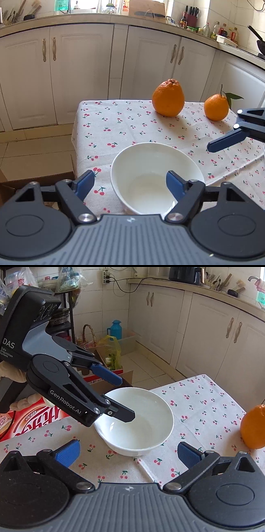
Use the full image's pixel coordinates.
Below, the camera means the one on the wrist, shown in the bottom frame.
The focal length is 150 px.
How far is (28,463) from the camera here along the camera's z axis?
70 millimetres

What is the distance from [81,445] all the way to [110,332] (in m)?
1.456

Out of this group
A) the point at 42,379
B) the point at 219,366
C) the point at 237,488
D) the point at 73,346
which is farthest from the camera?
the point at 219,366

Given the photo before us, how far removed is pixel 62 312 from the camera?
41.75 inches

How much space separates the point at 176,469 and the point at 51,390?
197 millimetres

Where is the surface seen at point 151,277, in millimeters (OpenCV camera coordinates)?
(182, -1137, 1062)

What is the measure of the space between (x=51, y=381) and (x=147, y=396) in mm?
155

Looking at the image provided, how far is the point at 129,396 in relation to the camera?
0.240 metres

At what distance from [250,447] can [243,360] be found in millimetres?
726

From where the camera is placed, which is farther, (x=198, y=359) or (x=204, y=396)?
(x=198, y=359)

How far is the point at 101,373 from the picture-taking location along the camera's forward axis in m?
0.240

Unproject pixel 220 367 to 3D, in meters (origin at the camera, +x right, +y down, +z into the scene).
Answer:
(0.588, -0.221, 0.882)

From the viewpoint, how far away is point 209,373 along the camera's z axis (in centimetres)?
98.1

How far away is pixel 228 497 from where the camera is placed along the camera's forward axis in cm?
3.9

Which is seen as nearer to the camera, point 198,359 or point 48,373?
point 48,373

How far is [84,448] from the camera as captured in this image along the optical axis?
219 millimetres

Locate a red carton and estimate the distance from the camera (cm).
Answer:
(32, 420), 40.2 cm

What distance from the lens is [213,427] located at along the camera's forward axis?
269mm

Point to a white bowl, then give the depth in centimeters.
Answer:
(140, 430), 25.1 centimeters
